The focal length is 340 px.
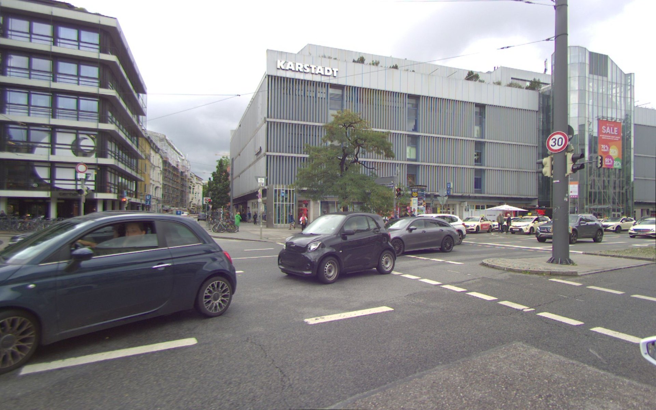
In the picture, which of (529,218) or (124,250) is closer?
(124,250)

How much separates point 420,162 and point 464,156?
7580 millimetres

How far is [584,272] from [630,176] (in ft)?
231

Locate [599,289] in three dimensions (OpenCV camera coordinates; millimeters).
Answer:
(5294, 1555, 6633)

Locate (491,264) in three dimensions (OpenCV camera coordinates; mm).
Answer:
(4354, 1495, 9105)

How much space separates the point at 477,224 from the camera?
1167 inches

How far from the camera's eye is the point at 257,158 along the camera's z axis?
44335 mm

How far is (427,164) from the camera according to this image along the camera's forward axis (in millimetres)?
47515

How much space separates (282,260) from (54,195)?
37.5m

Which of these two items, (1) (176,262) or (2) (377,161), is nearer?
(1) (176,262)

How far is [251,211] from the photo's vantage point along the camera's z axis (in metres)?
53.2

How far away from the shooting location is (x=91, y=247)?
4022mm

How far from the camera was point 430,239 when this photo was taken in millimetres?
13390

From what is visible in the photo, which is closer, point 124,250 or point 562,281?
point 124,250

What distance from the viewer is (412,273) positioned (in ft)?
27.8

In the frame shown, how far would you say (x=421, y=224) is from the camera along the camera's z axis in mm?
13916

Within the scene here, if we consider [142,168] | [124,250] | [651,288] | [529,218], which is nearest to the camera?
[124,250]

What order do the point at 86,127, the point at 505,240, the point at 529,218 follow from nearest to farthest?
the point at 505,240 → the point at 529,218 → the point at 86,127

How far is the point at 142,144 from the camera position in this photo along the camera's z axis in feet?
214

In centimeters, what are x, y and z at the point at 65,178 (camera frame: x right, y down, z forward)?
(-2789, -298, 3541)

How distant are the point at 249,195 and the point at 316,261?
50.1 metres

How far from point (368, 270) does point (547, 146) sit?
6.66 metres

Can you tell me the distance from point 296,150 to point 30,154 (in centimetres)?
2713
